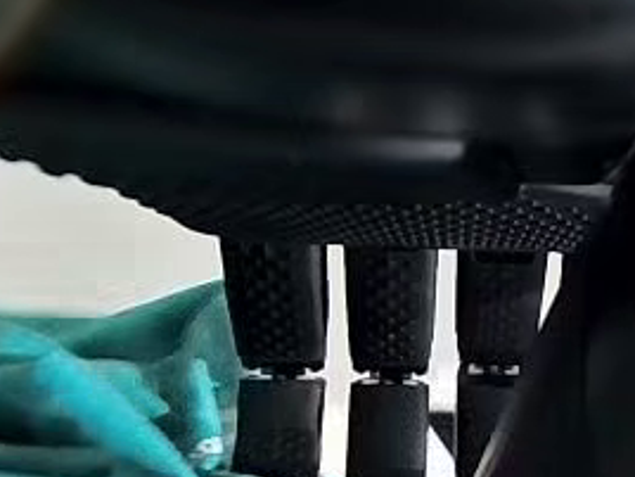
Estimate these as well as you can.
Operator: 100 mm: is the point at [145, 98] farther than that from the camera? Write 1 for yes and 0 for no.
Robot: 0
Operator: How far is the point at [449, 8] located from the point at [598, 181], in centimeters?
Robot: 2.8 cm
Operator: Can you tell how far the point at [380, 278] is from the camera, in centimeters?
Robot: 15.2 cm
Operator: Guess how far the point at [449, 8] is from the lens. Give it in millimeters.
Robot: 54 mm
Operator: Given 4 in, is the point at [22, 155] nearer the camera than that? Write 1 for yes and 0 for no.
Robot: 1
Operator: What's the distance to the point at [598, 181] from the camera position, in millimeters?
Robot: 72 mm
